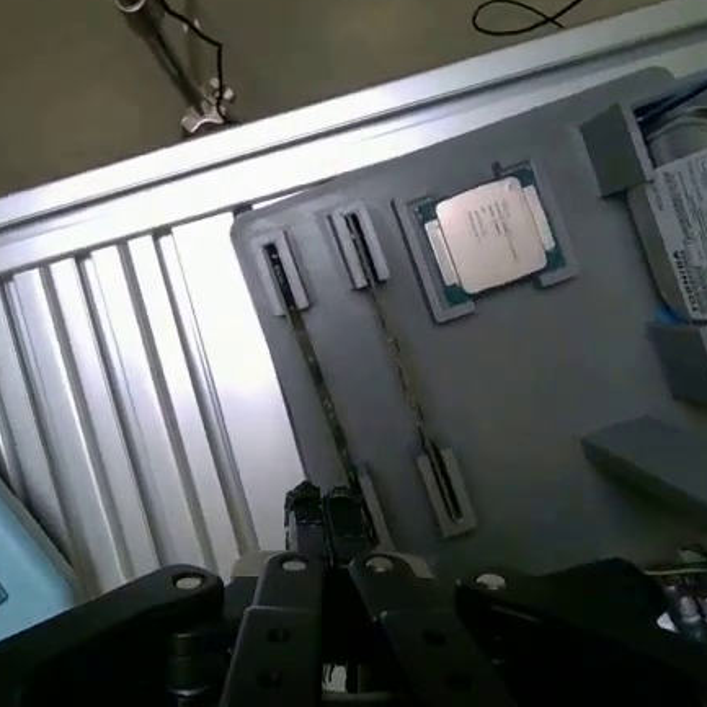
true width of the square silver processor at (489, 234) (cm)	4.9
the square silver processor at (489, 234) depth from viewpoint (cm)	27.1
